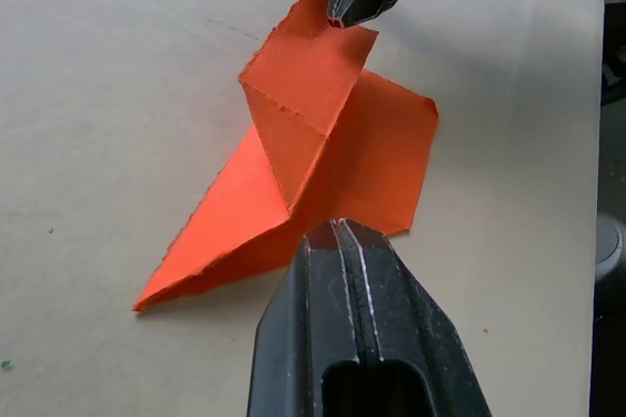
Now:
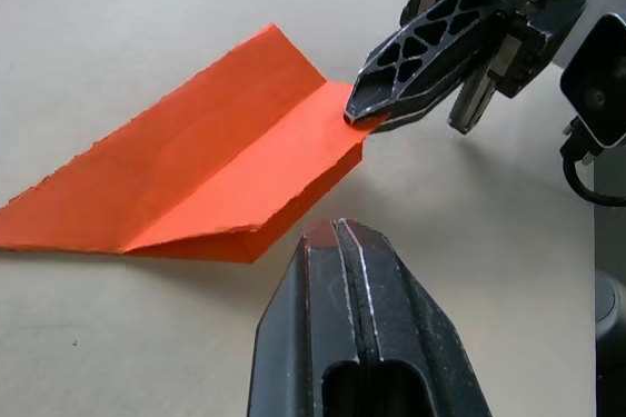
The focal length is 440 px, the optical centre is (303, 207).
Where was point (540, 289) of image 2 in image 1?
[541, 203]
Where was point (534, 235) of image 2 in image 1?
[535, 152]
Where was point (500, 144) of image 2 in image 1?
[503, 66]
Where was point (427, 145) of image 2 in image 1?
[426, 63]
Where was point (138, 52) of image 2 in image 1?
out of view
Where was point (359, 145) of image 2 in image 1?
moved
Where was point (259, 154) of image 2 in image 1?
moved
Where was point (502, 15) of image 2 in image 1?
out of view
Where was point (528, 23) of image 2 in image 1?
out of view
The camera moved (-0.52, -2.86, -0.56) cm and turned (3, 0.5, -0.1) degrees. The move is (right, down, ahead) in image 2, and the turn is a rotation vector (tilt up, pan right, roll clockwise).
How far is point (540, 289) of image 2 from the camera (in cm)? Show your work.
Match in image 1: (541, 203)
Lens distortion: small
With the camera's turn undone = (541, 203) rotated by (-3, -0.5, 0.1) degrees = (536, 226)
Parallax in y = 226 − 289 = -63 px
Pixels from centre = 226 − 207 = 19 px
Depth = (focal length × move down − pixels from centre × move ahead) ÷ parallax = (440 × (-2.86) − 19 × (-0.56)) ÷ (-63) = (-1258.4 − (-10.64)) ÷ (-63) = -1247.76 ÷ (-63) = 19.8 cm
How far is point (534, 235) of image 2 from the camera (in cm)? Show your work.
Match in image 1: (535, 152)
Lens distortion: small
With the camera's turn undone = (535, 152) rotated by (-3, -0.5, 0.1) degrees = (529, 176)
Parallax in y = 176 − 235 = -59 px
Pixels from centre = 176 − 207 = -31 px
Depth = (focal length × move down − pixels from centre × move ahead) ÷ parallax = (440 × (-2.86) − (-31) × (-0.56)) ÷ (-59) = (-1258.4 − 17.36) ÷ (-59) = -1275.76 ÷ (-59) = 21.6 cm
